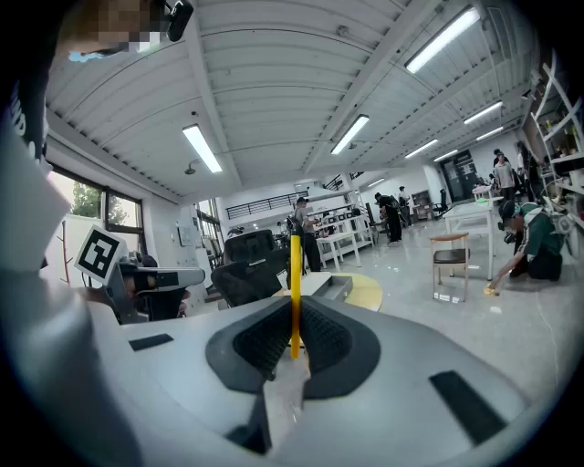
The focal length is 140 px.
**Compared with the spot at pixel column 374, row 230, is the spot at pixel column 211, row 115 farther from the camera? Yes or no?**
no

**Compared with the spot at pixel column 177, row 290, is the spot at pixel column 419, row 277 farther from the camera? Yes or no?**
yes

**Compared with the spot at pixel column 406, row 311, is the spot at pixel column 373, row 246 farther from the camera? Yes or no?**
yes

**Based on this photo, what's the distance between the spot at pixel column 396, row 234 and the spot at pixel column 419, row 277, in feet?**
The spot at pixel column 396, row 234 and the spot at pixel column 419, row 277 sit about 7.4 feet from each other.

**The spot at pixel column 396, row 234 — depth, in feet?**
The range from the camera to the spot at pixel column 396, row 234 is 10.9 feet.

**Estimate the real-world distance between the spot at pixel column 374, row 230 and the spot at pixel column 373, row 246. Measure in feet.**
The direct distance between the spot at pixel column 374, row 230 and the spot at pixel column 373, row 246 works out to 1.8 feet.

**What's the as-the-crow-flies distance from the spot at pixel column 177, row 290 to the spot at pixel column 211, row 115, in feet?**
In the real scene, the spot at pixel column 177, row 290 and the spot at pixel column 211, row 115 are separated by 7.0 feet, point to point.

